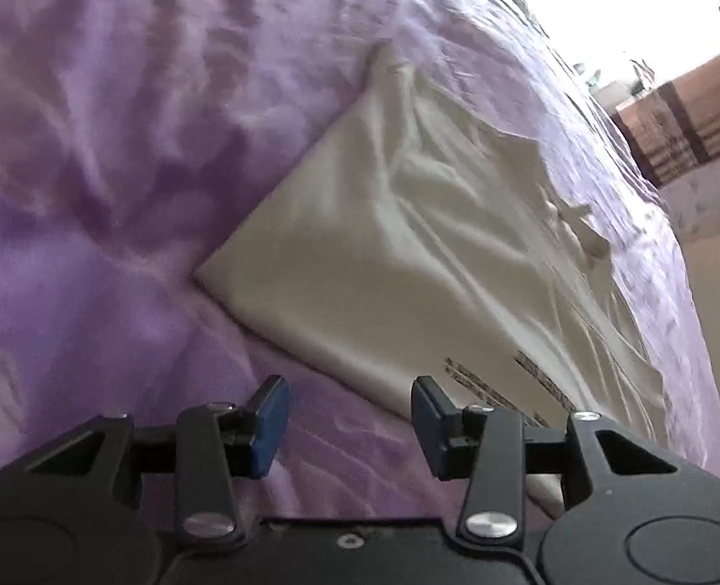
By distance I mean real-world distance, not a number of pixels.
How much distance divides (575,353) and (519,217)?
0.111 meters

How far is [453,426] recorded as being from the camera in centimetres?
10.6

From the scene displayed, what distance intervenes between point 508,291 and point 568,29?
281.7 cm

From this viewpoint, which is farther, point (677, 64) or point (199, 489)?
point (677, 64)

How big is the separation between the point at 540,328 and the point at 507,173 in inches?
5.41

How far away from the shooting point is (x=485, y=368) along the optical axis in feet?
0.732

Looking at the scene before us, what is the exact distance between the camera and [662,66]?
74.39 inches

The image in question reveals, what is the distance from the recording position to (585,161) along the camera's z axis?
0.743m

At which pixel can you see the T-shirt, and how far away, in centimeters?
(407,251), 21.2 centimeters

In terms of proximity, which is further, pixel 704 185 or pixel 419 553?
pixel 704 185

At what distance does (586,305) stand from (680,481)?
0.355m

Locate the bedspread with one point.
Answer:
(19,139)

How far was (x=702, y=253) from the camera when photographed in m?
1.881

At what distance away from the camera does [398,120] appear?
0.265m

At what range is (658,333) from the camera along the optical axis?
2.092 feet

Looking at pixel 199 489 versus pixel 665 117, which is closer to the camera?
pixel 199 489

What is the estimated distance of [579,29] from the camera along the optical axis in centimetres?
231.6

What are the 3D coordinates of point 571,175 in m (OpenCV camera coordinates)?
(0.286, -0.156, 0.598)

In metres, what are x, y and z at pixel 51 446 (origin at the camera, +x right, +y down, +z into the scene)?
(-0.059, 0.030, 0.075)
